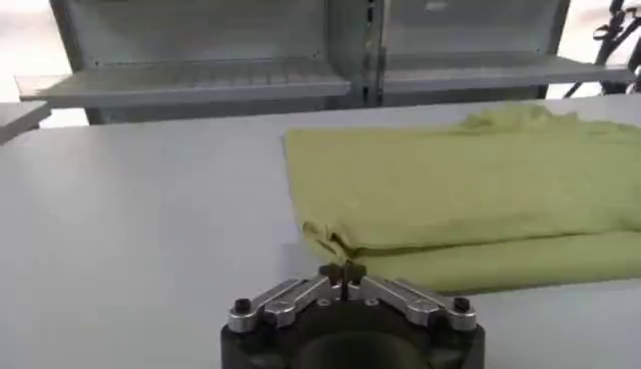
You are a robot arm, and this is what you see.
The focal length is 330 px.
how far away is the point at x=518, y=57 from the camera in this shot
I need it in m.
1.345 meters
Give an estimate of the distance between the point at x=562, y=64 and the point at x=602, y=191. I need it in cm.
119.2 centimeters
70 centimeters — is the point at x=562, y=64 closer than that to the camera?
no
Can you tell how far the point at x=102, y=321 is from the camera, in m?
0.204 meters
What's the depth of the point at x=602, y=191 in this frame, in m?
0.334 meters
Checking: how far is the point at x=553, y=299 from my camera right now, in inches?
8.6 inches
